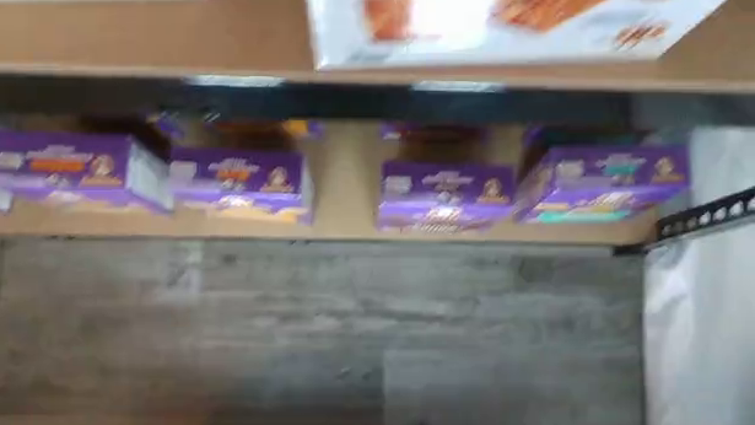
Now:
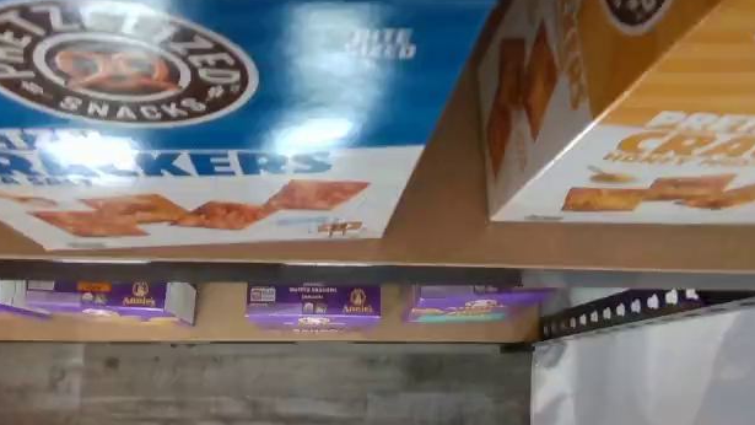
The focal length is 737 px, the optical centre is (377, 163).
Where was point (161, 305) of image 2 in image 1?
[299, 192]
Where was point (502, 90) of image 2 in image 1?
out of view
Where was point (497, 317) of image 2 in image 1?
[617, 217]
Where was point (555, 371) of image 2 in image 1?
[674, 272]
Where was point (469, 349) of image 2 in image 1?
[579, 252]
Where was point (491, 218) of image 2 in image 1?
out of view
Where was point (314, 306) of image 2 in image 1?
[450, 195]
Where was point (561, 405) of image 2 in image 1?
[680, 305]
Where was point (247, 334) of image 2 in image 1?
[362, 232]
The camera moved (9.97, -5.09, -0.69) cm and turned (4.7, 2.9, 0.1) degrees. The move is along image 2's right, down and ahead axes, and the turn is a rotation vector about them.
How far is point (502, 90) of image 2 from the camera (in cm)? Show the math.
In image 1: out of view, so can't triangulate
Estimated depth ≈ 29.9 cm
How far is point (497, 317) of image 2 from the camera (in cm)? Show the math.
In image 1: (617, 217)
Lens distortion: small
With the camera's turn undone = (617, 217) rotated by (-4.7, -2.9, -0.1) degrees = (579, 277)
Shift in x = 579 - 497 = 82 px
Pixels from centre = 579 - 377 = 202 px
Depth = (focal length × move right - pixels from centre × move ahead) / shift = (737 × 9.97 - 202 × (-0.69)) / 82 = (7347.89 - (-139.38)) / 82 = 7487.27 / 82 = 91.3 cm
